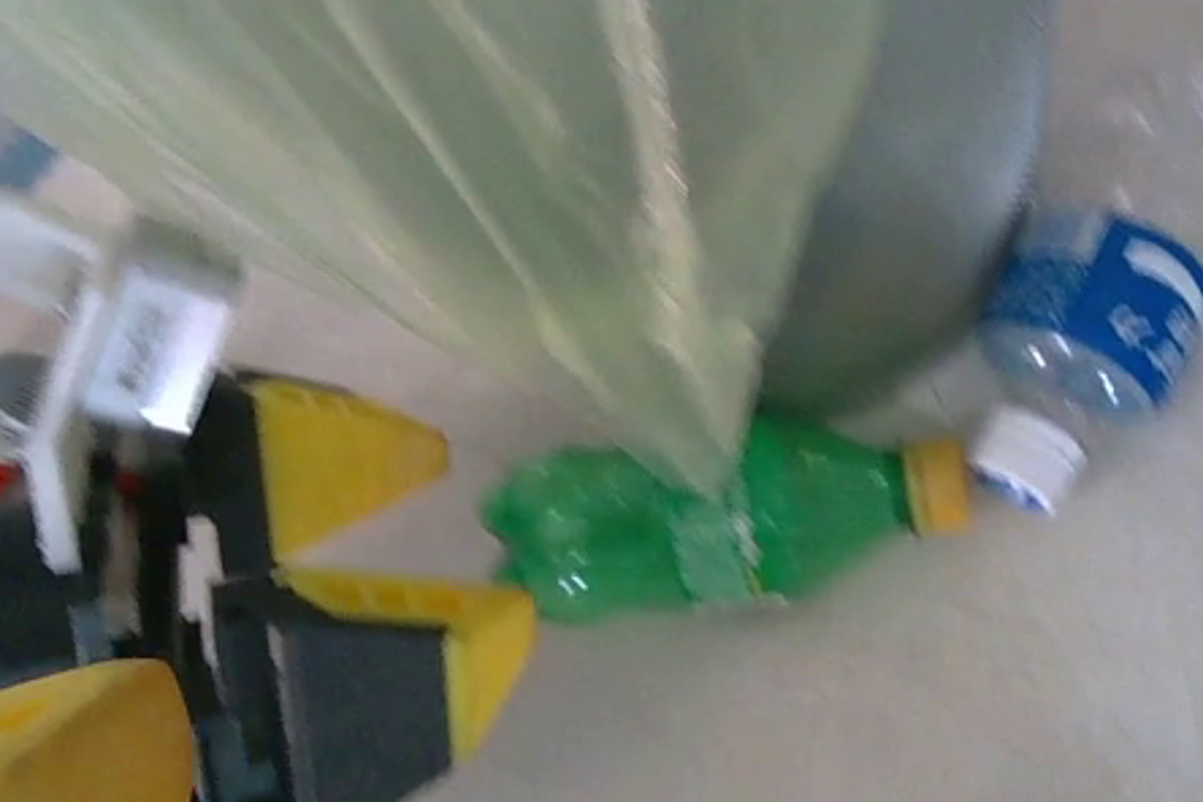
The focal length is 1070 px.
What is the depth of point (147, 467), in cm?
26.3
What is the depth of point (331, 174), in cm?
19.3
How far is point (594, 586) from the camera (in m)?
0.34
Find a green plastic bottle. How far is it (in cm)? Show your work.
Location: (602, 540)
Edge pixels: (500, 539), (965, 487)
Span in the image = √((965 - 500)² + (539 - 487)²) = 468 px
Physical span ≈ 15.3 cm
Distance = focal length · physical span / span in the image = 1070 · 15.3 / 468 = 35.0 cm
